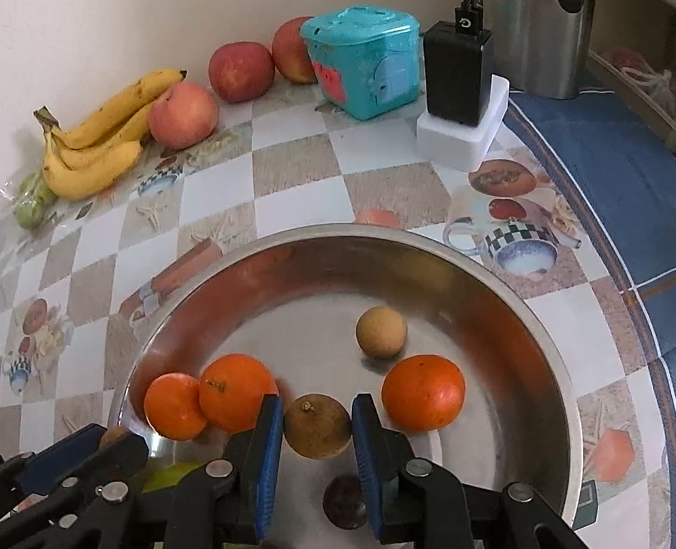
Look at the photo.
Operator: Work out whether the spot at pixel (71, 205) or the small tan fruit seen at (380, 331) is the more distant one.
Options: the spot at pixel (71, 205) | the small tan fruit seen at (380, 331)
Robot: the spot at pixel (71, 205)
Operator: What's the camera depth reading for the white block seen at (451, 140)?
Options: 215 millimetres | 323 millimetres
Robot: 215 millimetres
Operator: Estimate depth: the bowl seen at (348, 233).
Options: 175 millimetres | 51 millimetres | 94 millimetres | 27 millimetres
Robot: 175 millimetres
Operator: I want to know how far the spot at pixel (202, 393) is from the camera.
Options: 222 millimetres | 336 millimetres | 147 millimetres
Robot: 147 millimetres
Operator: Looking at this photo, what's the depth of the spot at pixel (515, 389)?
Options: 292 millimetres | 139 millimetres
Robot: 139 millimetres
